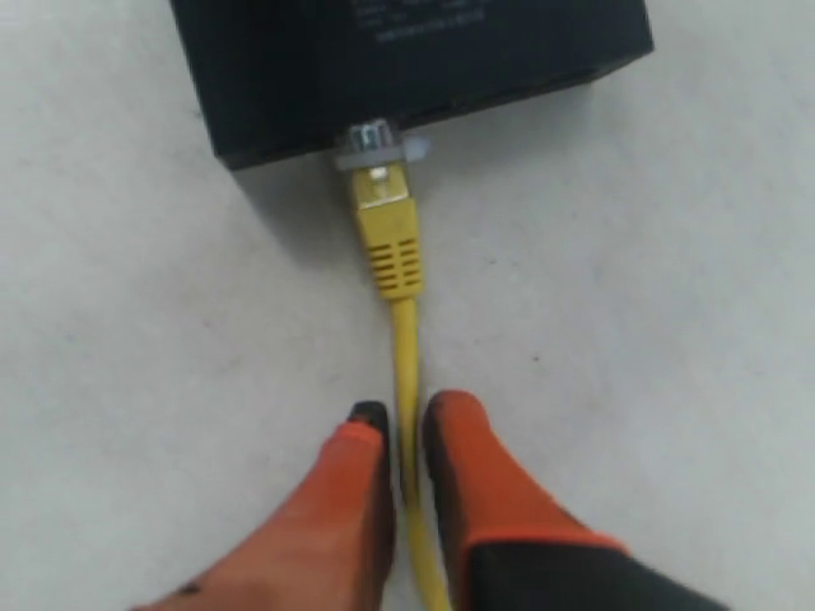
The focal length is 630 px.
From where the picture was taken, the box @ 408,65 is about 0.105 m away.
The end effector points straight at the box @ 408,65 after shifting 0.001 m to the left and 0.070 m up.
